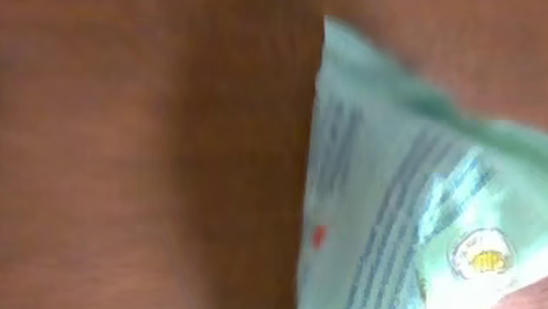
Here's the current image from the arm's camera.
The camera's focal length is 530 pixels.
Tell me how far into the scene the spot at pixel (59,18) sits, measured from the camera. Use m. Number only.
0.131
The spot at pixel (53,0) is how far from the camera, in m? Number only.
0.129
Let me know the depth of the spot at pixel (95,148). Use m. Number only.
0.138
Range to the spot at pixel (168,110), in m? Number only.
0.140
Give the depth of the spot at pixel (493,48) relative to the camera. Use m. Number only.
0.155
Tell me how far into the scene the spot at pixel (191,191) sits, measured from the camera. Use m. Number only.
0.145
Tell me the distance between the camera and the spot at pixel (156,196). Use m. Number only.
0.144
